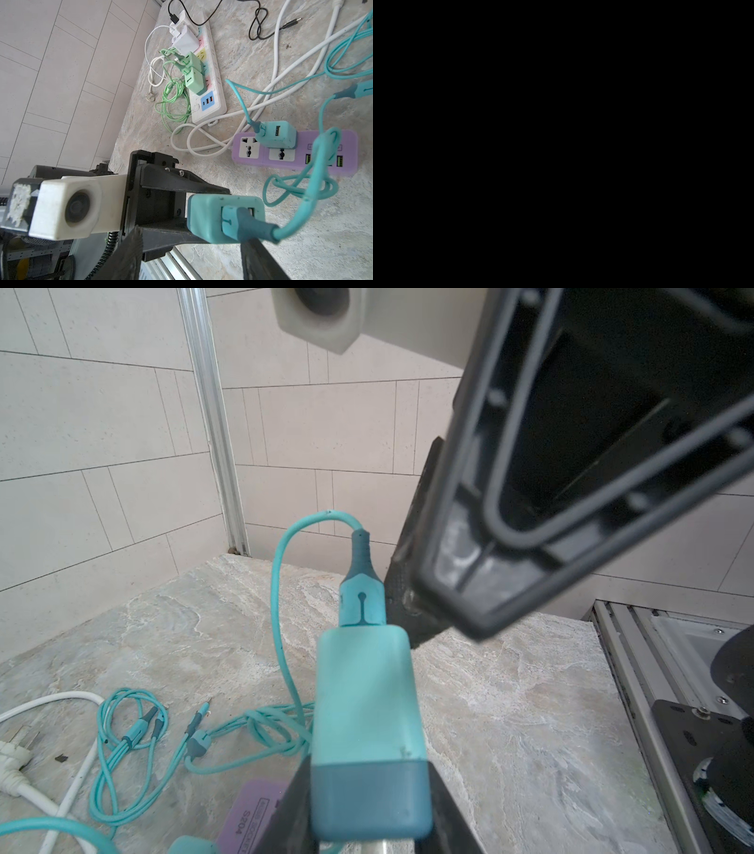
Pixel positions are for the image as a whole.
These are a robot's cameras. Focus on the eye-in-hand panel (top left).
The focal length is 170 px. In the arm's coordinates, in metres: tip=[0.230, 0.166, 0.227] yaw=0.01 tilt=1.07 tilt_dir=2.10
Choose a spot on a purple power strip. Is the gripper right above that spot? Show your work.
Purple power strip: at (347, 147)
Going straight down, the gripper lands at: (199, 236)
Offset right in the image ≈ 0.088 m
Offset up in the image ≈ 0.079 m
Image right, in the arm's axes = (cos(yaw), sin(yaw)) = (cos(0.01), sin(0.01)) = (1.000, 0.010)
Image up, in the arm's axes = (-sin(yaw), cos(yaw)) = (-0.010, 1.000)
Move = offset right × image right + offset up × image up = 0.088 × (1.000, 0.010) + 0.079 × (-0.010, 1.000) = (0.087, 0.080) m
Target = tip + move = (0.230, 0.166) + (0.087, 0.080) = (0.317, 0.246) m
Distance to move = √(0.087² + 0.080²) = 0.118 m
Lined up (within 0.02 m)? 0.118 ≥ 0.02, so no
